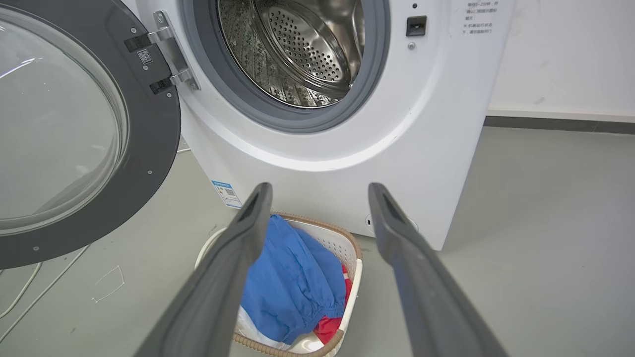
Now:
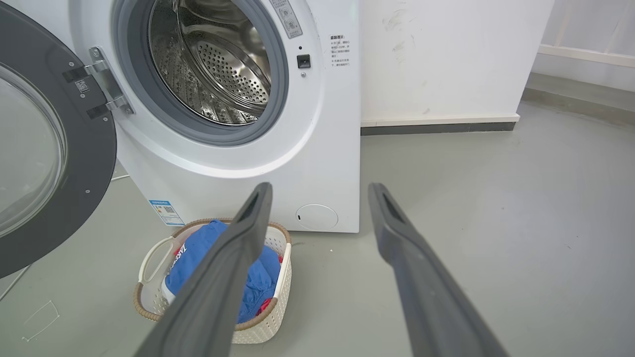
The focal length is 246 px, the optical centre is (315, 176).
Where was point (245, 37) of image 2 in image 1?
[324, 1]
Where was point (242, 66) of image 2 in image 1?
[316, 37]
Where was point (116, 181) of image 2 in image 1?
[180, 154]
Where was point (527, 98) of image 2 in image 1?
out of view
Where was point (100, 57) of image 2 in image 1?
[165, 23]
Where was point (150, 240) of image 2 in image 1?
[210, 219]
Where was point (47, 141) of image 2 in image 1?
[108, 118]
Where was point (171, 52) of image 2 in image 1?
[241, 20]
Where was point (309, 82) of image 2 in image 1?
[418, 56]
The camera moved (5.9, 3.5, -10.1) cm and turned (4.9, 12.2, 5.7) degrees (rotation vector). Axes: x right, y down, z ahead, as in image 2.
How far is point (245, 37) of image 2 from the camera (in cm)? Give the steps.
Same point in image 1: (324, 1)
Lens distortion: small
With the camera's turn undone = (324, 1) rotated by (-4.9, -12.2, -5.7) degrees = (256, 30)
Shift in x = 256 − 245 = 11 px
Pixels from centre = 256 − 315 = -59 px
Depth = (focal length × move right − pixels from centre × move ahead) / shift = (246 × 5.9 − (-59) × (-10.1)) / 11 = (1451.4 − 595.9) / 11 = 855.5 / 11 = 77.8 cm
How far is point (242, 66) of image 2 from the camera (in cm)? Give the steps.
Same point in image 1: (316, 37)
Lens distortion: small
With the camera's turn undone = (316, 37) rotated by (-4.9, -12.2, -5.7) degrees = (251, 63)
Shift in x = 251 − 242 = 9 px, too small to triangulate
Depth by eye ≈ 81.7 cm
